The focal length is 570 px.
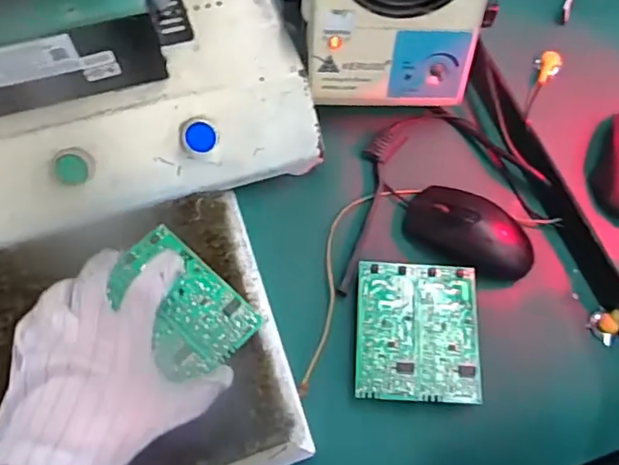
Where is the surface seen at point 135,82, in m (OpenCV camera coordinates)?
(-0.137, -0.119, 0.459)

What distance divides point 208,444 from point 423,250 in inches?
9.16

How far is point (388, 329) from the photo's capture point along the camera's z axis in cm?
44.8

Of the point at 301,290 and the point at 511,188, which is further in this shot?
the point at 511,188

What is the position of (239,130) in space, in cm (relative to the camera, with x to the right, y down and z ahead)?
(-5.8, -8.5, 47.9)

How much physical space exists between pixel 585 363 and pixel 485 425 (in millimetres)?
97

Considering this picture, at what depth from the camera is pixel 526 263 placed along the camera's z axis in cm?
47.8

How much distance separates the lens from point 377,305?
45.7cm

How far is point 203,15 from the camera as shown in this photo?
50.1 centimetres

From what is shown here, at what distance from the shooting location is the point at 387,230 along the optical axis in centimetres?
50.2

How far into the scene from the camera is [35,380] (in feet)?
1.12

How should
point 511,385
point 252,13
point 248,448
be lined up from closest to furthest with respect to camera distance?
point 248,448, point 511,385, point 252,13

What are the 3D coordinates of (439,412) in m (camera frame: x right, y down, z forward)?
(0.107, 0.148, 0.465)

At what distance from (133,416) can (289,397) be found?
11.8cm

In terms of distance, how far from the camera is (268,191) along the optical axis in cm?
51.4

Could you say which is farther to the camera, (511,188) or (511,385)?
(511,188)

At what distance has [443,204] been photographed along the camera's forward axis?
49.0 cm

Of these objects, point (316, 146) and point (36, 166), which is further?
point (316, 146)

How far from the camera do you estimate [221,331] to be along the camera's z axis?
1.362ft

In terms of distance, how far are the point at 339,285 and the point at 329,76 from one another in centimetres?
17.9

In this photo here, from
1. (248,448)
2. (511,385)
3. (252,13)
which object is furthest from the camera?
(252,13)

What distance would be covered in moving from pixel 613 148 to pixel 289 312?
11.92 inches

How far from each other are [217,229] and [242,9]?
0.20 metres
